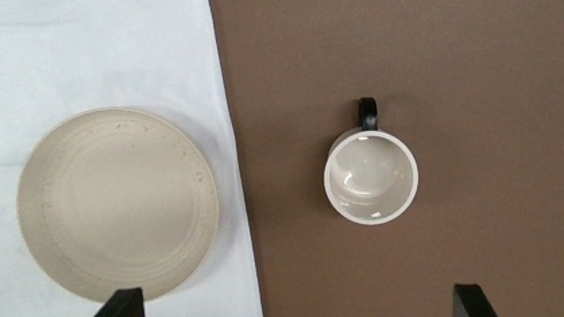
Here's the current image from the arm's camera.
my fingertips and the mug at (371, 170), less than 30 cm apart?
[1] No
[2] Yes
[1]

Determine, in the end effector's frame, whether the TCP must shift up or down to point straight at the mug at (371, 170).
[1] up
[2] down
[2]

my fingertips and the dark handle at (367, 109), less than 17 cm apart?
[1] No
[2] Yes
[1]

